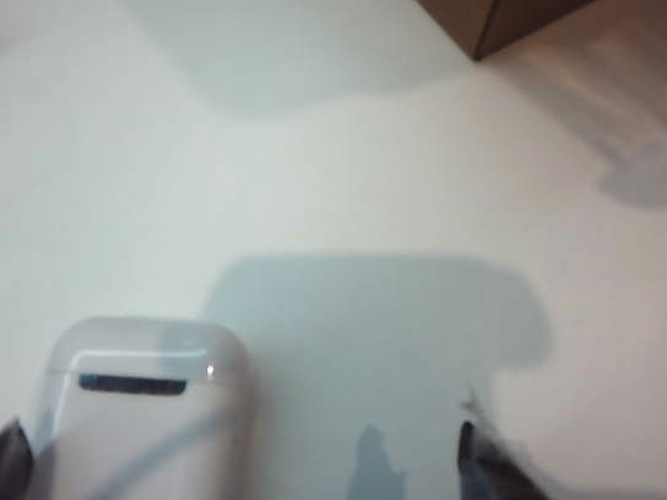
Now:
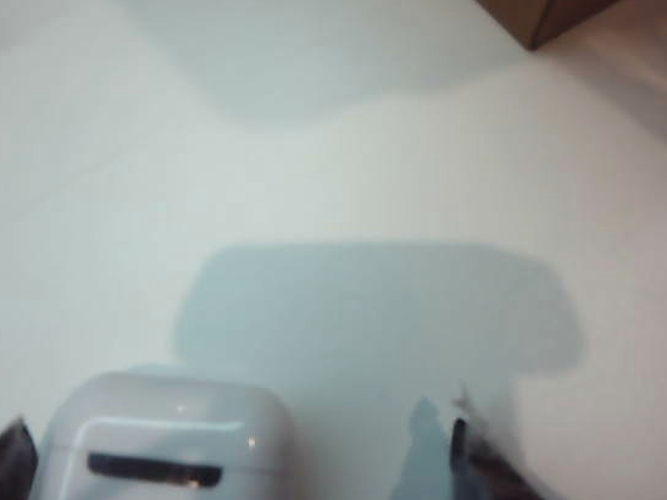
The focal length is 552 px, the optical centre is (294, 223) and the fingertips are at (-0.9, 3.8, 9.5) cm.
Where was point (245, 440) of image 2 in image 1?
[207, 363]
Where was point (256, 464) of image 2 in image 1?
[214, 381]
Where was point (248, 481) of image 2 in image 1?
[207, 390]
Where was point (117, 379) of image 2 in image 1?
[103, 322]
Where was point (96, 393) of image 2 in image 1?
[86, 332]
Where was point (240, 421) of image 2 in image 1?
[203, 349]
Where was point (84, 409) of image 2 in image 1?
[76, 344]
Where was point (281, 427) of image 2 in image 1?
[236, 353]
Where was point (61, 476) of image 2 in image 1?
[59, 392]
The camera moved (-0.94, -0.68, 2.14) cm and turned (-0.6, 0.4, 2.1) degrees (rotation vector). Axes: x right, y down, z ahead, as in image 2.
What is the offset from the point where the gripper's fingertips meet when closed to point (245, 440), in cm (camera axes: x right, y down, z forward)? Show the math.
Same point in image 1: (207, 363)
Lens distortion: small
Without the rotation = (207, 363) rotated by (0.6, -0.4, -2.1) degrees = (208, 360)
Disparity in y = 360 − 440 = -80 px
Pixels from centre = 360 − 223 = 137 px
Depth = (focal length × move down − pixels from centre × move ahead) ÷ disparity = (552 × (-0.68) − 137 × 2.14) ÷ (-80) = (-375.36 − 293.18) ÷ (-80) = -668.54 ÷ (-80) = 8.4 cm
Right of the camera = (x − centre x) × depth ÷ focal length = (245 − 294) × 8.4 ÷ 552 = -0.7 cm
Down from the camera = (y − centre y) × depth ÷ focal length = (440 − 223) × 8.4 ÷ 552 = 3.3 cm
Offset = (right, down, depth) − fingertips = (-0.7, 3.3, 8.4) − (-0.9, 3.8, 9.5) = (0.2, -0.5, -1.1) cm
Between the fingers? maybe
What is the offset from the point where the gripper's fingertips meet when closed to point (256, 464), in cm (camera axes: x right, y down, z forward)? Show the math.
Same point in image 1: (214, 381)
Lens distortion: small
Without the rotation = (214, 381) rotated by (0.6, -0.4, -2.1) degrees = (216, 378)
Disparity in y = 378 − 464 = -86 px
Pixels from centre = 378 − 223 = 155 px
Depth = (focal length × move down − pixels from centre × move ahead) ÷ disparity = (552 × (-0.68) − 155 × 2.14) ÷ (-86) = (-375.36 − 331.7) ÷ (-86) = -707.06 ÷ (-86) = 8.2 cm
Right of the camera = (x − centre x) × depth ÷ focal length = (256 − 294) × 8.2 ÷ 552 = -0.6 cm
Down from the camera = (y − centre y) × depth ÷ focal length = (464 − 223) × 8.2 ÷ 552 = 3.6 cm
Offset = (right, down, depth) − fingertips = (-0.6, 3.6, 8.2) − (-0.9, 3.8, 9.5) = (0.3, -0.2, -1.3) cm
Between the fingers? yes
